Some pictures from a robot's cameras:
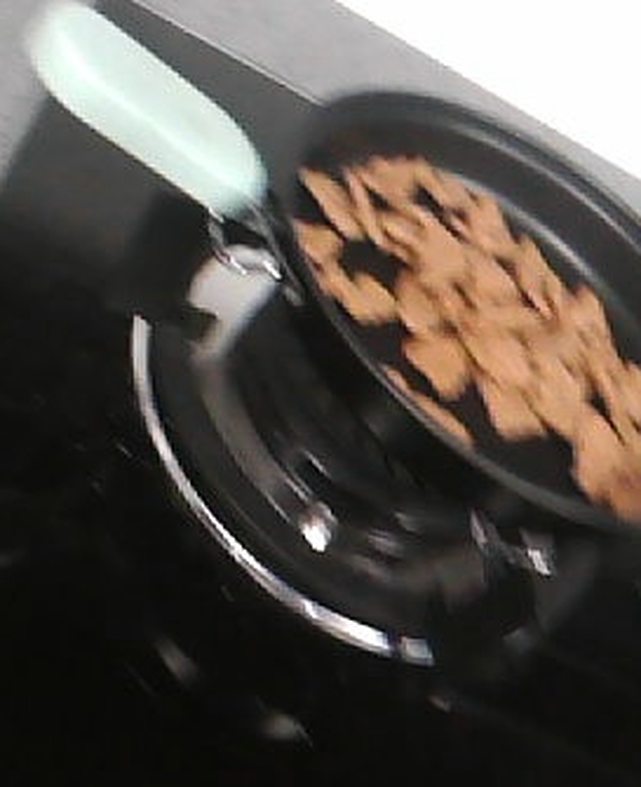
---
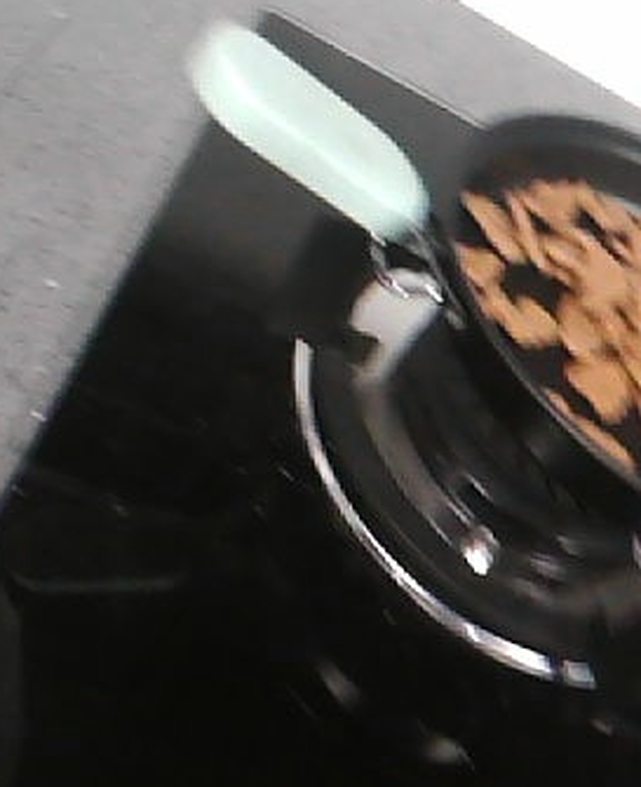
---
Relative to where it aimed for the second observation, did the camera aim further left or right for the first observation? right
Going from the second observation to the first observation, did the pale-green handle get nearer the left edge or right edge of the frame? left edge
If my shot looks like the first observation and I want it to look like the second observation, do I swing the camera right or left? left
